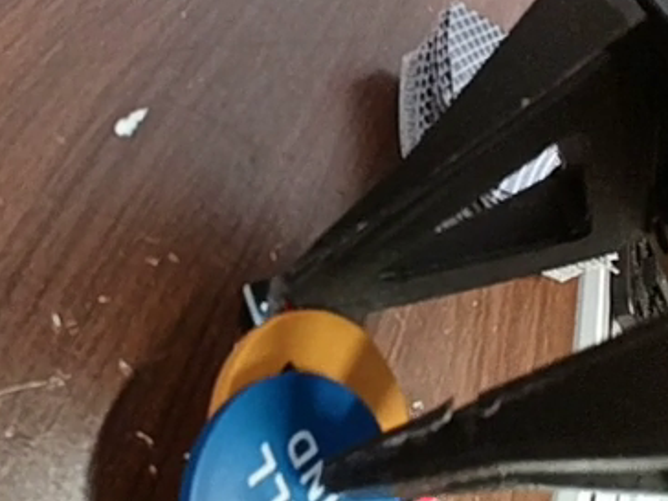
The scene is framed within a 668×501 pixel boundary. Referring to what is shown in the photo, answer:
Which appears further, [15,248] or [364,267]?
[364,267]

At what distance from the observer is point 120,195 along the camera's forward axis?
10.6cm

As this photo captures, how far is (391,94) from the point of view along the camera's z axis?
0.591ft

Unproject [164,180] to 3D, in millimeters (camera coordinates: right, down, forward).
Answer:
(-32, -14, 114)

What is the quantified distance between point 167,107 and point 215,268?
0.034 metres

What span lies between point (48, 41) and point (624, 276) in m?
0.270

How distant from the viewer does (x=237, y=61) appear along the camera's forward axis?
13.7 centimetres

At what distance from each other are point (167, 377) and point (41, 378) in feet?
0.078

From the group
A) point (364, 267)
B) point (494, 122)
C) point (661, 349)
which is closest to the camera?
point (661, 349)

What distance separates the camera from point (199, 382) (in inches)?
4.28

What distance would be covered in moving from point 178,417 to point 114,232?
0.114 ft

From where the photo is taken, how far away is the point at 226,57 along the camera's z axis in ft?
0.442

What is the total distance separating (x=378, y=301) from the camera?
123 mm

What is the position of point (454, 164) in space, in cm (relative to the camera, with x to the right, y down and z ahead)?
(1.8, -1.3, 9.4)

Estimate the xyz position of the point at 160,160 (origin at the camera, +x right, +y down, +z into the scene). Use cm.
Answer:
(-3.3, -1.8, 11.5)

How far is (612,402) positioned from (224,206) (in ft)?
0.274

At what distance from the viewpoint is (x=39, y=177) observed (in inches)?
3.77

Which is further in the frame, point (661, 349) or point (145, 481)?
point (145, 481)

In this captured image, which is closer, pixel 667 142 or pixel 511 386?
pixel 511 386

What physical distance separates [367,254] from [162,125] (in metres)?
0.048

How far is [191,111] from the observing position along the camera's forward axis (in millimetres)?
124

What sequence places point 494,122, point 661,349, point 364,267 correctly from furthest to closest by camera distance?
point 364,267 > point 494,122 > point 661,349

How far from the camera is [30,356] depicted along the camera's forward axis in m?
0.087
